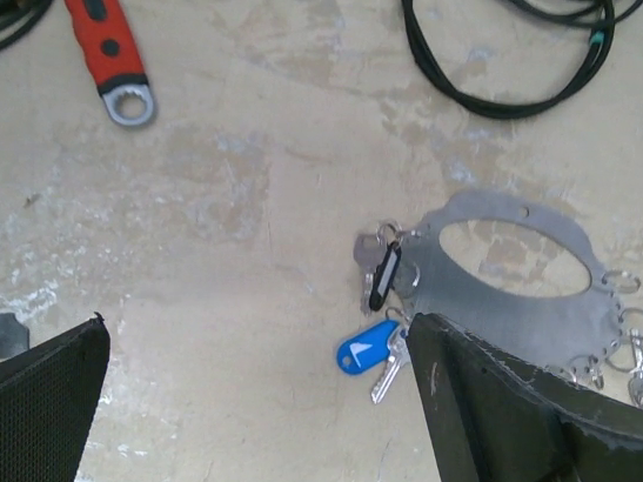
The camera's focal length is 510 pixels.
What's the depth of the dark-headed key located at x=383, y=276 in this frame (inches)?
13.1 inches.
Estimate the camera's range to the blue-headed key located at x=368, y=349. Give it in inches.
12.8 inches.
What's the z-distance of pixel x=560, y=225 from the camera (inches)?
14.7 inches.
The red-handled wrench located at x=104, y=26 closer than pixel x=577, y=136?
Yes.
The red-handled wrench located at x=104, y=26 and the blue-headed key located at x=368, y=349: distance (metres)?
0.279 metres.
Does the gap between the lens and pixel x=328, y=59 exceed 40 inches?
No.
